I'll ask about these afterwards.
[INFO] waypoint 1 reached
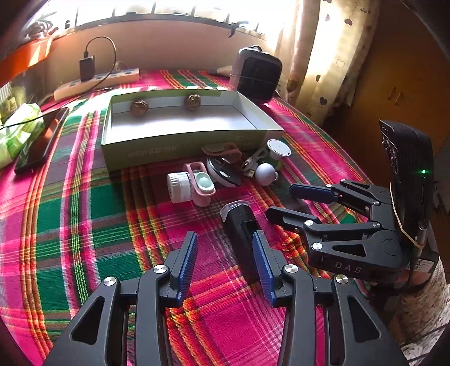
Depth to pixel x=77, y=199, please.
About 0.128 m

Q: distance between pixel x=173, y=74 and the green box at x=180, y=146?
About 0.413 m

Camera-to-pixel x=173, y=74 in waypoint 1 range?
About 0.429 m

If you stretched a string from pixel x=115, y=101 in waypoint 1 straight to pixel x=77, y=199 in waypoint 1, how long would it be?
About 0.175 m

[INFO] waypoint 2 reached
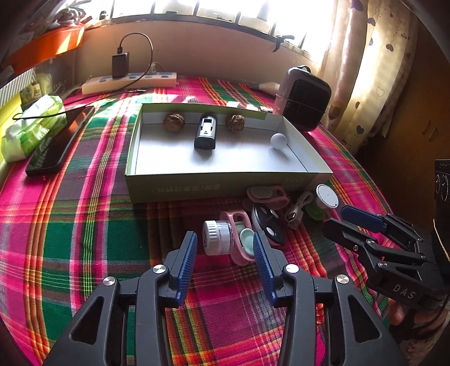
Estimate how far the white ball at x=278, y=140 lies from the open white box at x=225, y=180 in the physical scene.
About 0.145 m

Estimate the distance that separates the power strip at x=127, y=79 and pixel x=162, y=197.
About 0.355 m

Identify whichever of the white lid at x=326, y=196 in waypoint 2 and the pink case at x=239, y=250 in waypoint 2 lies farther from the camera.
The white lid

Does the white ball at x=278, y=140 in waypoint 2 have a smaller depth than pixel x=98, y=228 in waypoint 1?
No

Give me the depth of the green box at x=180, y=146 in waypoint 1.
About 0.178 m

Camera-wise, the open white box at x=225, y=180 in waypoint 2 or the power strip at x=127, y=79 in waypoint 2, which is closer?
The open white box

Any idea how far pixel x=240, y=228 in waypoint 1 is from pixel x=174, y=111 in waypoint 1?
About 0.227 m

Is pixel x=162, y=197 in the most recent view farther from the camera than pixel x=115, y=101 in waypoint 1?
No

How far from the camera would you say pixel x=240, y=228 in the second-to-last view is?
About 0.135 m

